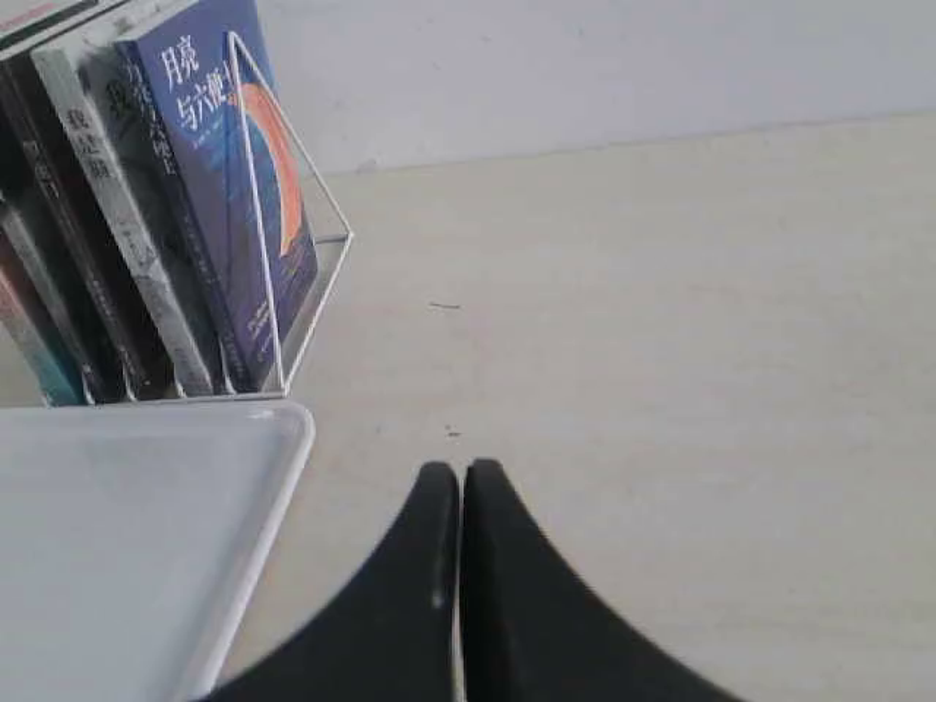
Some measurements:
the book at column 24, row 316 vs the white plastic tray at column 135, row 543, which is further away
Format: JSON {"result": "book"}
